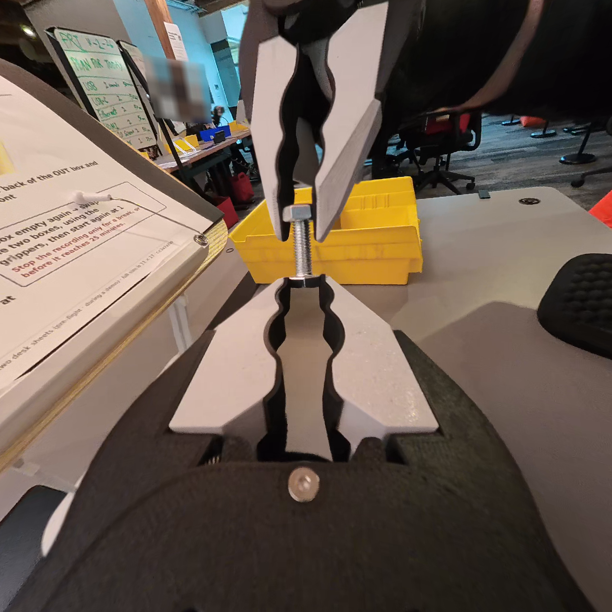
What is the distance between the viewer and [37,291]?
15.2 cm

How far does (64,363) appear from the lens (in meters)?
0.128

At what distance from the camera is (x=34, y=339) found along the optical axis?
13.9cm

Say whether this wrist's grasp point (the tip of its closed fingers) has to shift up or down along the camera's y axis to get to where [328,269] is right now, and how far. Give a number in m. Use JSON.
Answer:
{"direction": "up", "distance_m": 0.044}

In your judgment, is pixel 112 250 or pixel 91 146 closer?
pixel 112 250

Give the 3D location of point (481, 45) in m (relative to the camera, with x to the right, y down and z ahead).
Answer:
(0.130, -0.192, 0.190)

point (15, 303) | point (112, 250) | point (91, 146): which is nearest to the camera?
point (15, 303)

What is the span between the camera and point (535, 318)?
0.308m

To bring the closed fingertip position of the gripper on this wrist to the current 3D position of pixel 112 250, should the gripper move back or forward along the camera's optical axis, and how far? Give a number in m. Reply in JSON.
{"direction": "forward", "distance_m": 0.038}

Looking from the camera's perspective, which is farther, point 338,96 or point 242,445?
point 338,96

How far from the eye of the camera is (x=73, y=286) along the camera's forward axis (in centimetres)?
16.3

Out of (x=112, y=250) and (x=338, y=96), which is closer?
(x=338, y=96)

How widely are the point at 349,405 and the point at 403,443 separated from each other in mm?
15

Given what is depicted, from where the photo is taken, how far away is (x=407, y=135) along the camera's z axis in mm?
2006

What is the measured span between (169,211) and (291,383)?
220mm

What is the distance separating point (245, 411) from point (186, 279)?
6.90 inches

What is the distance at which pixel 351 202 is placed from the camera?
524 millimetres

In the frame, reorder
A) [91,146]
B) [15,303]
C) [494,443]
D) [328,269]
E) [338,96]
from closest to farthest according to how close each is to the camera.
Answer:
[494,443] < [338,96] < [15,303] < [91,146] < [328,269]

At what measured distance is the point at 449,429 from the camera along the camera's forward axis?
2.45 inches

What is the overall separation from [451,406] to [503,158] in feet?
12.603

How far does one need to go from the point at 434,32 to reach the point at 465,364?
0.284 metres

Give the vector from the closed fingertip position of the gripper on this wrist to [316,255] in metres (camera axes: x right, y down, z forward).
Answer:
(0.017, -0.062, 0.245)

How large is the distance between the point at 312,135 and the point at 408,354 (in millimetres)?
156

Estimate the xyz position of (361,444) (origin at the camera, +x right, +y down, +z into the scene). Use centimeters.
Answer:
(1.3, 3.2, 5.9)

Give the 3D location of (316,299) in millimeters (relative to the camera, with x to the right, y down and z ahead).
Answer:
(16, -11, 413)

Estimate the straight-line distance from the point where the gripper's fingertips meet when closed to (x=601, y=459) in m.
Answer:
0.269

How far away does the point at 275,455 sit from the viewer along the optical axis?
0.245 meters
